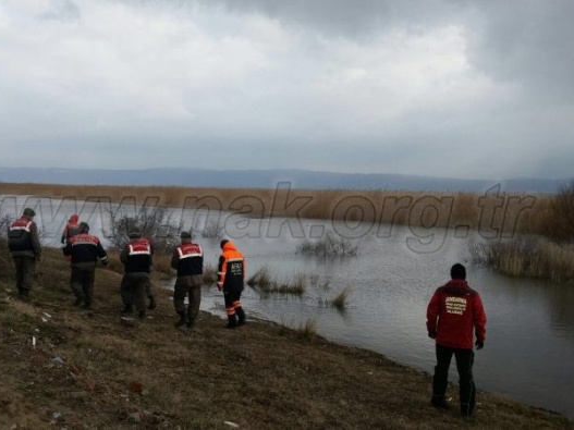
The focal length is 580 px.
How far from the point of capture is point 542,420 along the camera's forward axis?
7.75 m

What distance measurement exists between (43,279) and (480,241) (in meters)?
21.2

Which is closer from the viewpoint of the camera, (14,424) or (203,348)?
(14,424)

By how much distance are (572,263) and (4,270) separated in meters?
17.6

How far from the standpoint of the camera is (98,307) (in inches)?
448

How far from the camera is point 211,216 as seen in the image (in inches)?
1777

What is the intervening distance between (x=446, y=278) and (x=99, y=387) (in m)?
15.3

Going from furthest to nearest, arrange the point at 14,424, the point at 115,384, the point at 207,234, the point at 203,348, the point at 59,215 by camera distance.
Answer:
1. the point at 59,215
2. the point at 207,234
3. the point at 203,348
4. the point at 115,384
5. the point at 14,424

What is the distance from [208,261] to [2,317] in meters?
13.1

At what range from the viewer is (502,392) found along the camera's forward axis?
31.0ft

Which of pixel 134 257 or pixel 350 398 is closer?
pixel 350 398

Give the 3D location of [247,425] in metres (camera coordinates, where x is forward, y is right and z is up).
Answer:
(6.05, -0.41, -2.19)

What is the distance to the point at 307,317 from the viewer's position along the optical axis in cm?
1410

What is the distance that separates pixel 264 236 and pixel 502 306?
55.9 ft

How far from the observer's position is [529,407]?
330 inches

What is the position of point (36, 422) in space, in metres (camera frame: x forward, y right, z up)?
(5.06, -2.23, -1.85)

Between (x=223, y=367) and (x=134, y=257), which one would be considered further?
(x=134, y=257)

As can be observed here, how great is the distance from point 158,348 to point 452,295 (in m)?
4.31

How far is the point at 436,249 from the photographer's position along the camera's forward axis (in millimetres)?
26621

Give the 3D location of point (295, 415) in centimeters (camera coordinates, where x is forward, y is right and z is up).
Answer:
(663, 10, -227)

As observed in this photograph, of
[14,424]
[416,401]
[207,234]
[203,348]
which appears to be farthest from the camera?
[207,234]

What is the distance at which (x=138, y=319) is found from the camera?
10.6 meters

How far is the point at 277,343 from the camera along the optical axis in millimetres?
10501
